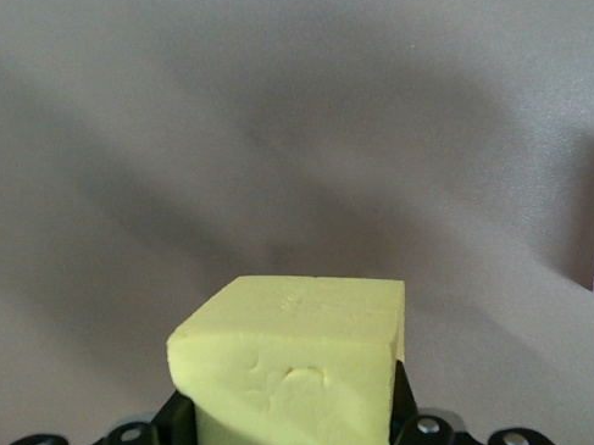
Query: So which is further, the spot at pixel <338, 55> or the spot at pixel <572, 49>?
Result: spot at pixel <338, 55>
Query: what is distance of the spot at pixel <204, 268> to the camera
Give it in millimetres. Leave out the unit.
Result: 244
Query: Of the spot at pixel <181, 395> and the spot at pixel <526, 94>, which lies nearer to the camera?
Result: spot at pixel <181, 395>
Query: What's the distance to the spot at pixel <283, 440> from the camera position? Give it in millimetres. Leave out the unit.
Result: 121
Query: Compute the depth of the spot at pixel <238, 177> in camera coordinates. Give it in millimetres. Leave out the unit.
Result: 227
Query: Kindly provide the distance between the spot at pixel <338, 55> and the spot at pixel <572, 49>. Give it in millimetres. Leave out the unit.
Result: 93
